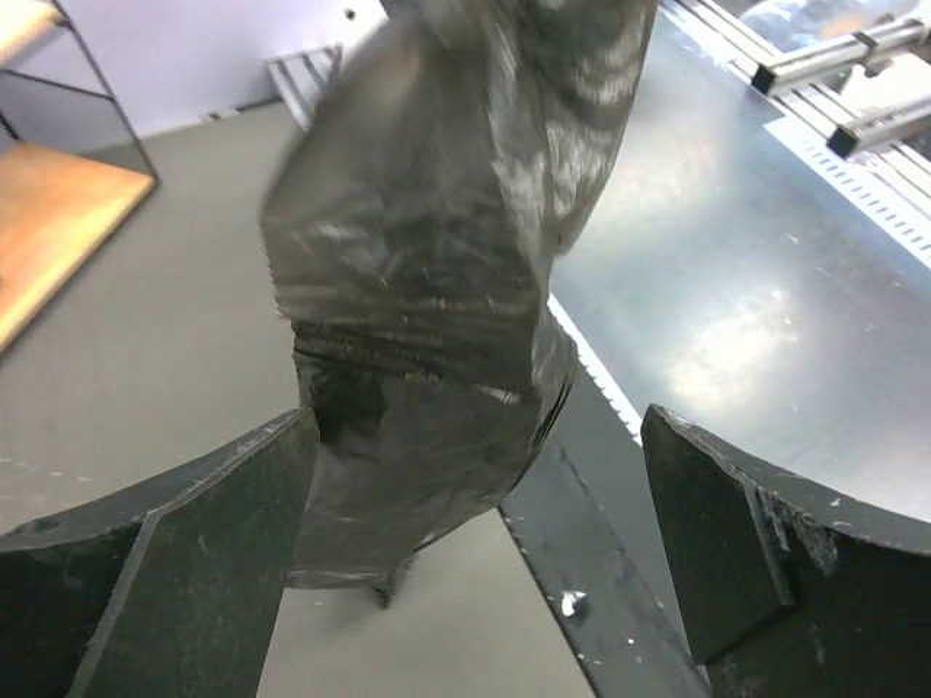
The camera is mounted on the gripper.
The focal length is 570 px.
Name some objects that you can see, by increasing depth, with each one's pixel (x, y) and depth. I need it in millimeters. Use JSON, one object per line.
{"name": "wooden shelf", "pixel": [56, 208], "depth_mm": 512}
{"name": "aluminum profile rail", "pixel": [876, 130], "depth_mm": 616}
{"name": "aluminum profile rail", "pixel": [802, 67], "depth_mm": 665}
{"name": "aluminum profile rail", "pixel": [755, 50], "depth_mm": 725}

